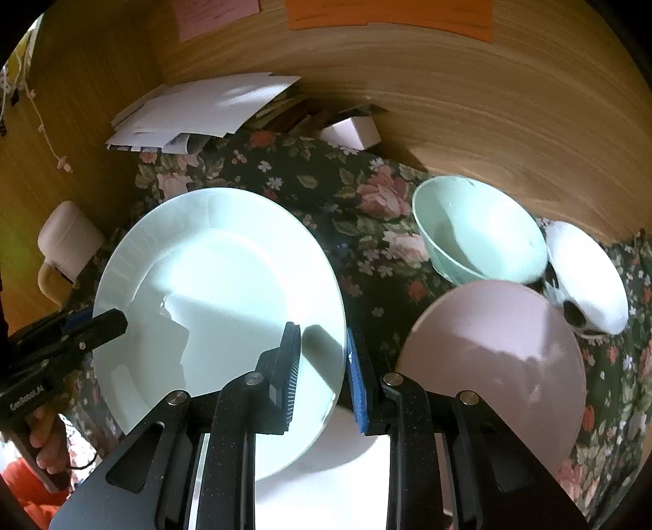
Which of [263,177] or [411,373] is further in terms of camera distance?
[263,177]

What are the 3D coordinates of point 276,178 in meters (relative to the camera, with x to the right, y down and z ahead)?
(-0.039, -0.085, 0.223)

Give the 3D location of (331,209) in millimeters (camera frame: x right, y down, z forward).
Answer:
(14, -62, 252)

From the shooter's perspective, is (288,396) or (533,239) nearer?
(288,396)

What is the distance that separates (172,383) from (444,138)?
0.33 m

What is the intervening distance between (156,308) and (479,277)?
23.6 centimetres

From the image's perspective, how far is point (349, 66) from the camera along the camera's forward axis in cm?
20.1

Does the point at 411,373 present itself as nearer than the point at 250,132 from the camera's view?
Yes

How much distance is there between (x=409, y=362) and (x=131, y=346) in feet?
0.63

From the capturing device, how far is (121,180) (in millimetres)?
287

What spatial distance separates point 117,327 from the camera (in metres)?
0.13

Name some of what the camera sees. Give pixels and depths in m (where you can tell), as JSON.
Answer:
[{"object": "deep mint green bowl", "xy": [476, 232], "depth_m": 0.238}, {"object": "cream mug", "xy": [69, 245]}, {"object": "matte pink plate", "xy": [497, 359], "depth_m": 0.158}, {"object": "small white bowl", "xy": [587, 273]}]

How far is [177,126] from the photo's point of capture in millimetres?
172

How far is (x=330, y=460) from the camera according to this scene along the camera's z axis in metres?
0.14

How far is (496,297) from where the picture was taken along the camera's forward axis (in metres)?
0.15

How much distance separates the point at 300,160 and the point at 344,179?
0.147ft

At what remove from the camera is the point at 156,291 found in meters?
0.16

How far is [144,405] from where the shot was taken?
4.89 inches
